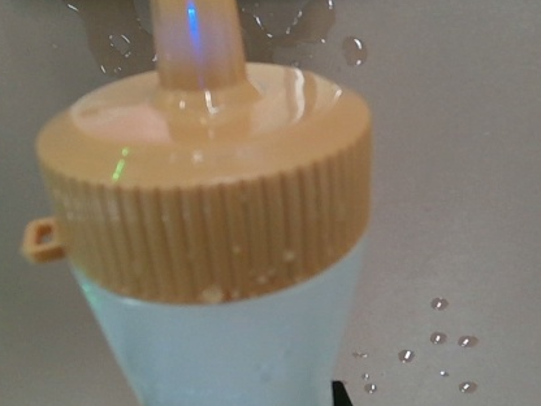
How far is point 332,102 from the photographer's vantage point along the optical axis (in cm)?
26.3

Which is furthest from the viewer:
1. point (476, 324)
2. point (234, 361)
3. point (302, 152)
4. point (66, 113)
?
point (476, 324)

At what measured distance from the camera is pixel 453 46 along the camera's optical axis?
24.7 cm

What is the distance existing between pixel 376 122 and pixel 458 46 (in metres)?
0.055

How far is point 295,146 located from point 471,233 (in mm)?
133

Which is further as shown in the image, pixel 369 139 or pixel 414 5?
pixel 369 139

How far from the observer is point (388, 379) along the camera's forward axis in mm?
358

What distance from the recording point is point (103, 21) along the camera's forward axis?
0.271 metres

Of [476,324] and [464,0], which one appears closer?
[464,0]

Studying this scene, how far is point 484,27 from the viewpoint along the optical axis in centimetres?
24.0

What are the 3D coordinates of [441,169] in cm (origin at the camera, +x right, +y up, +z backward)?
(9.6, 1.8, -27.7)

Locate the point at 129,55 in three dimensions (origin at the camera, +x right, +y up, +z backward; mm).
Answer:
(-75, 79, -277)

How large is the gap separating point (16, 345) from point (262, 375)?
0.349 metres

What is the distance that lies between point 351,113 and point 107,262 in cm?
16.6

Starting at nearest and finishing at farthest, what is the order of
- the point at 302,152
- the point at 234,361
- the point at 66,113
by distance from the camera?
the point at 234,361, the point at 302,152, the point at 66,113

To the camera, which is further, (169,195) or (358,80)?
(358,80)

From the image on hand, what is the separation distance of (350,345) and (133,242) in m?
0.249

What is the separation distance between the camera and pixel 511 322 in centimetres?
31.7

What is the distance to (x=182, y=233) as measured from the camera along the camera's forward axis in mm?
136

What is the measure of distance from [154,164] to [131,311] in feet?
0.129

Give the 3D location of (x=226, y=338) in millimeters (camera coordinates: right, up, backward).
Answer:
(-11, -36, -132)

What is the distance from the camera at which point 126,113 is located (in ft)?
0.752

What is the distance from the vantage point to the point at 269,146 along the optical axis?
20.6 centimetres
